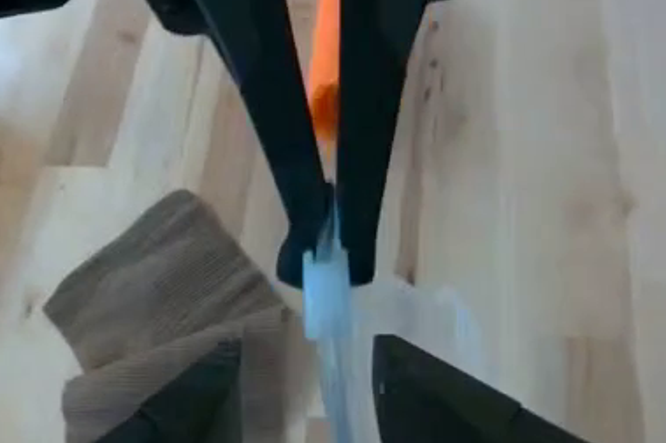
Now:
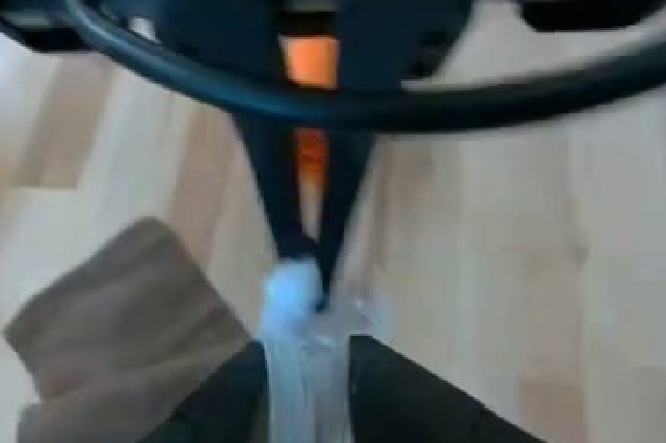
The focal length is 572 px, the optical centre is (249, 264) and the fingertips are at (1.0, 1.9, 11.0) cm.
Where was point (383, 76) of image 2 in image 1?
[404, 7]
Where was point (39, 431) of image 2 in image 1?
[80, 403]
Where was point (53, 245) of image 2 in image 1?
[88, 221]
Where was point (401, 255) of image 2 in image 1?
[437, 211]
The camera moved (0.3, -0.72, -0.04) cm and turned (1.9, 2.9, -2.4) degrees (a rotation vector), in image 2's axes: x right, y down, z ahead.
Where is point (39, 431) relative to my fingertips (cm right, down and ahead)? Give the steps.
In image 1: (80, 403)
Lens distortion: small, but the parallax is too slight for a reliable depth
Depth by eye ≈ 25.0 cm
Right of the camera ≈ -9.3 cm
Down from the camera ≈ 7.4 cm
Offset = (right, down, depth) - fingertips = (-9.3, 7.4, 25.0) - (1.0, 1.9, 11.0) = (-10.3, 5.5, 14.0) cm
Between the fingers? no
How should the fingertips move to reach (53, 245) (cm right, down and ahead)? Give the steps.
In image 1: (88, 221)
Lens distortion: small
Corrected for the turn = (88, 221) rotated by (-1.9, -2.9, 2.4) degrees = (58, 232)
Shift in y = 232 - 245 = -13 px
Pixels from centre = 232 - 264 = -32 px
Depth = (focal length · move down - pixels from centre · move ahead) / shift = (572 · (-0.72) - (-32) · (-0.04)) / (-13) = (-411.84 - 1.28) / (-13) = -413.12 / (-13) = 31.8 cm
Right of the camera = (x - centre x) · depth / focal length = (53 - 249) · 31.8 / 572 = -10.9 cm
Down from the camera = (y - centre y) · depth / focal length = (245 - 264) · 31.8 / 572 = -1.1 cm
Offset = (right, down, depth) - fingertips = (-10.9, -1.1, 31.8) - (1.0, 1.9, 11.0) = (-11.9, -3.0, 20.8) cm
Between the fingers? no
